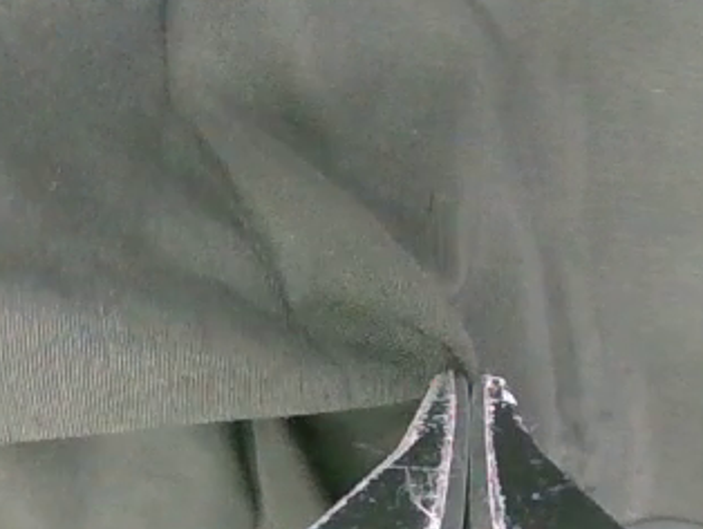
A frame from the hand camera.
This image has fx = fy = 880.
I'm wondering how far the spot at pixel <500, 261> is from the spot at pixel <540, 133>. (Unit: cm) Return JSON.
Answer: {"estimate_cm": 3.3}
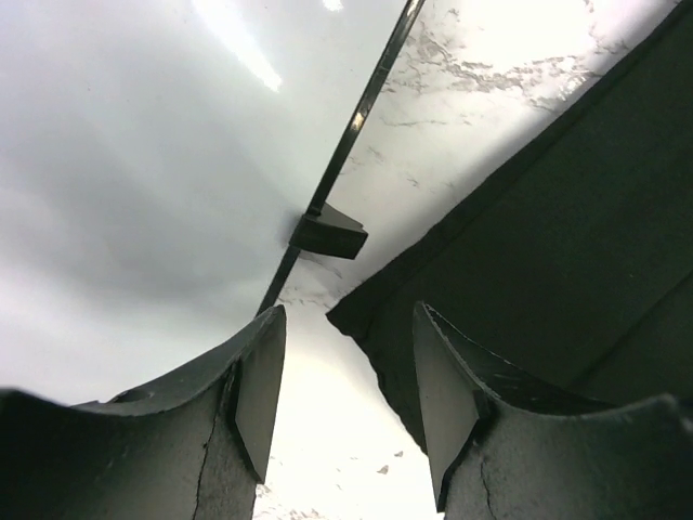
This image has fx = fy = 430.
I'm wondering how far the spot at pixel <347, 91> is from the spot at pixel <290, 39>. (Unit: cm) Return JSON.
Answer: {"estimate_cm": 2.5}
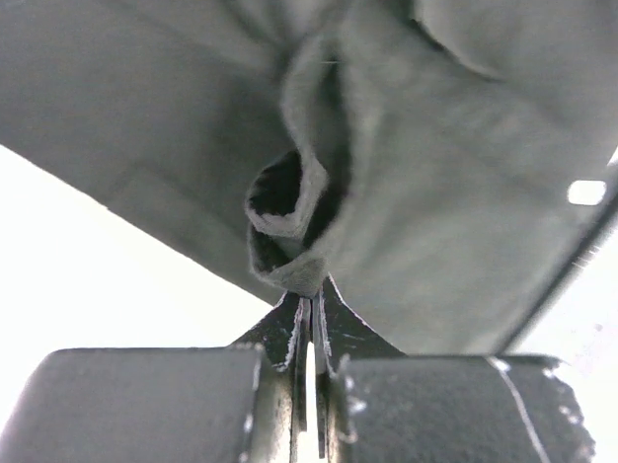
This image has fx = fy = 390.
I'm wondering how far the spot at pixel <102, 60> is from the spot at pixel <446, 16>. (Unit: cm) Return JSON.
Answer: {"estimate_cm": 15.7}
